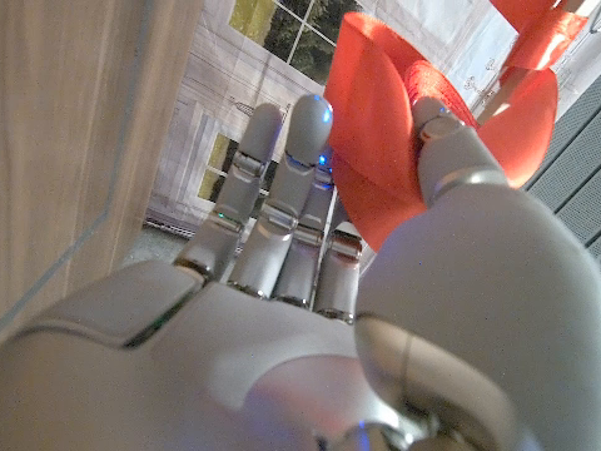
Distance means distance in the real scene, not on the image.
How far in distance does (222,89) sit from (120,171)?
277 mm

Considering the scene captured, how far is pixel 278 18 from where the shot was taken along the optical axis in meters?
0.562

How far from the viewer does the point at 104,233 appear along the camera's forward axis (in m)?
0.483

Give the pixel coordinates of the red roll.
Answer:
(383,138)

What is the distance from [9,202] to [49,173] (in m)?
0.046

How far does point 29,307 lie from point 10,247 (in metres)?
0.112

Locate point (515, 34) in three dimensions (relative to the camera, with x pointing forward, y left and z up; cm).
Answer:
(58.9, -47.0, 38.4)

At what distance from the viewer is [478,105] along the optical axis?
25.93 inches

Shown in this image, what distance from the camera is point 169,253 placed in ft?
2.558

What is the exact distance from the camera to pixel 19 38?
0.625 feet

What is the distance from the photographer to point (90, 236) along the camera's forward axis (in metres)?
0.426

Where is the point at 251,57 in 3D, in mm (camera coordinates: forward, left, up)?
(591, 98, 318)

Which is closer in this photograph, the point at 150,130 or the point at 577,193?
the point at 150,130

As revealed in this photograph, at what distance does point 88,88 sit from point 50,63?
0.060m

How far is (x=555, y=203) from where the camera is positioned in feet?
4.089

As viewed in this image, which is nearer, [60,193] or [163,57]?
[60,193]

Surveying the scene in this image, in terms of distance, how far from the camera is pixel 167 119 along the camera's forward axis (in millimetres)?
602

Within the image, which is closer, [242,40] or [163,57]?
[163,57]
